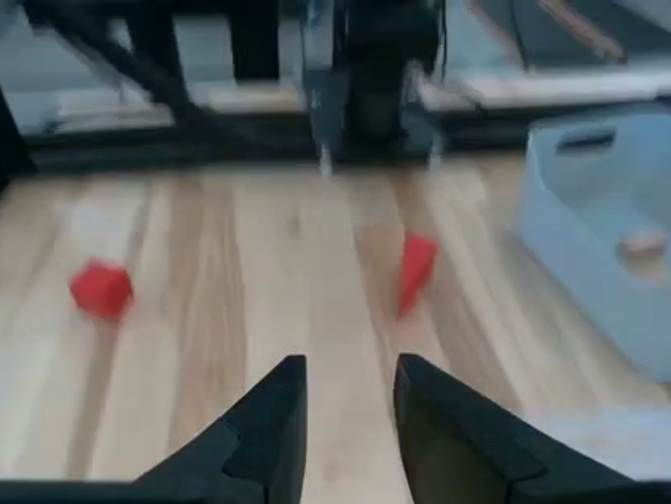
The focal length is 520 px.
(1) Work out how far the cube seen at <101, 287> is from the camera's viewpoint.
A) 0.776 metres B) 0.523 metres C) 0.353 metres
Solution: C
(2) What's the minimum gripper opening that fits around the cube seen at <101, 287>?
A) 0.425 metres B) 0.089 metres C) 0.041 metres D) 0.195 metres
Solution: C
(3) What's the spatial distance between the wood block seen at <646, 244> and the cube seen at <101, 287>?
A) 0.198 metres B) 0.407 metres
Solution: B
